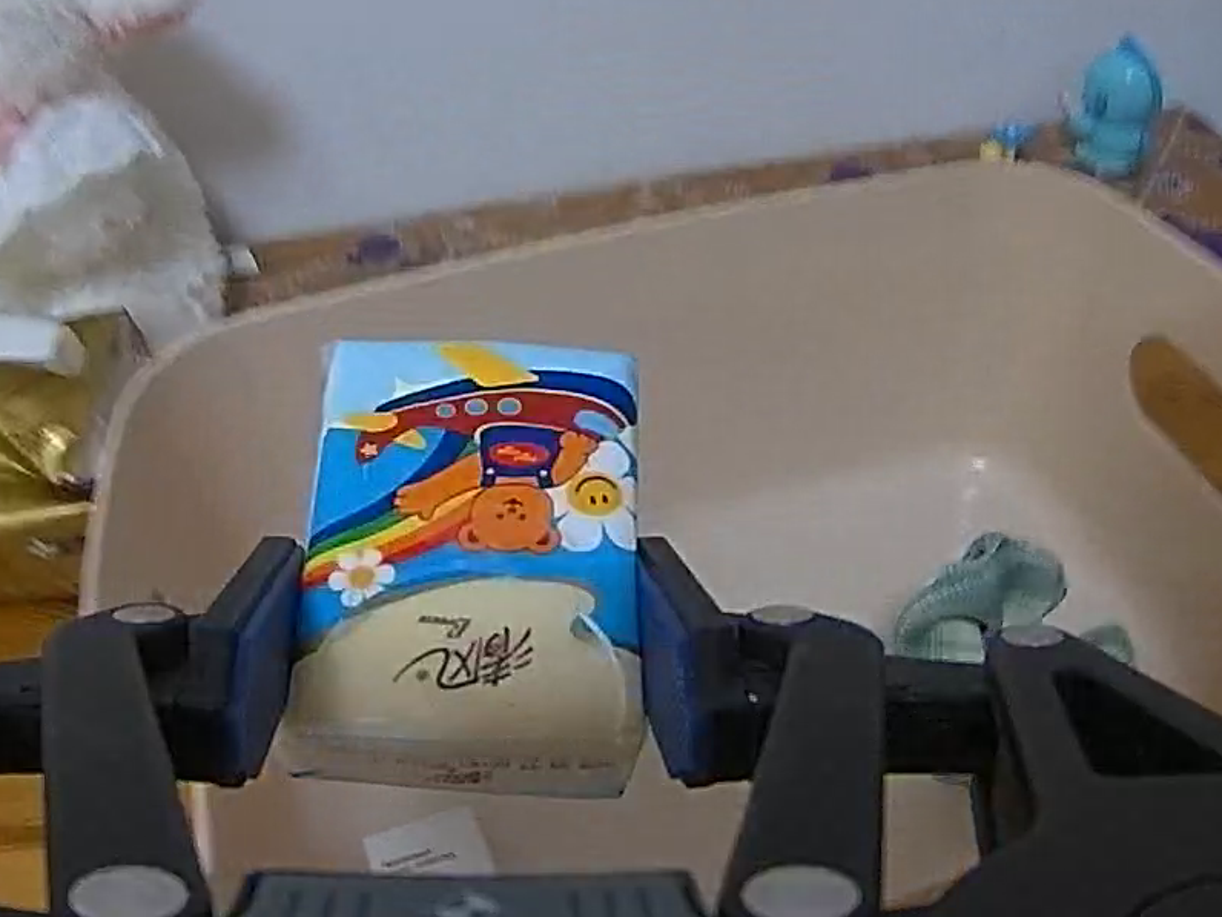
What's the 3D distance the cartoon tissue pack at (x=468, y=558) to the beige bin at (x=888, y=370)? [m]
Approximately 0.265 m.
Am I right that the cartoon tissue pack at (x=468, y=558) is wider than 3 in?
Nope.
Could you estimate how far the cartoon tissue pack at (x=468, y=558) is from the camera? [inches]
Approximately 5.5 in.
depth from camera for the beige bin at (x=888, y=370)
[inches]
Approximately 14.4 in.
